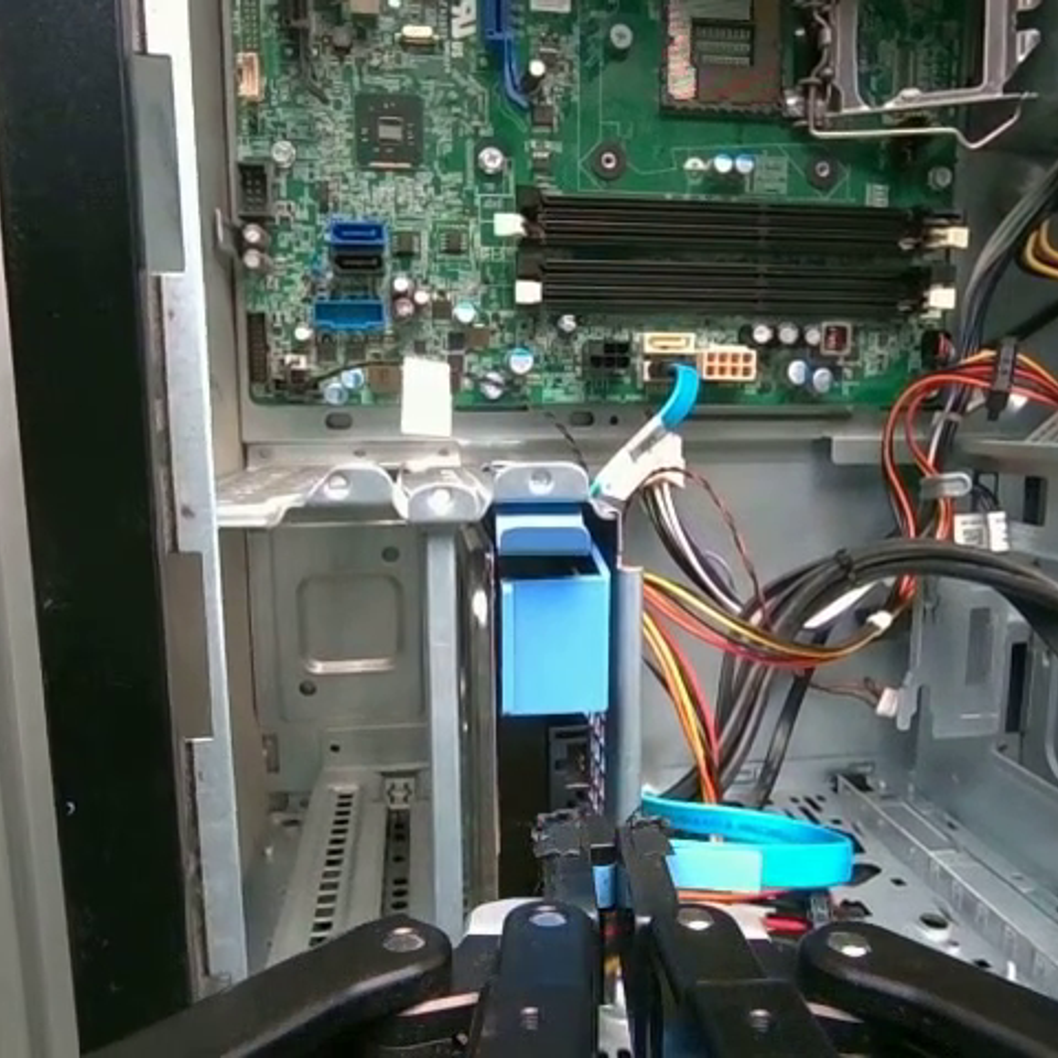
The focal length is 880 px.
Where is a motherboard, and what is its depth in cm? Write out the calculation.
Location: (565, 199)
Edge pixels: (234, 204), (948, 204)
Size in the image = 948 − 234 = 714 px
Actual size ≈ 24.3 cm
Depth = focal length × actual size ÷ size in the image = 880 × 24.3 ÷ 714 = 29.9 cm
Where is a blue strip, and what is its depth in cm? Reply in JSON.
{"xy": [805, 858], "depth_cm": 17.9}
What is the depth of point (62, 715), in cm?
13.8
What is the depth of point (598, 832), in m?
0.161
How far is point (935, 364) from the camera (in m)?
0.312
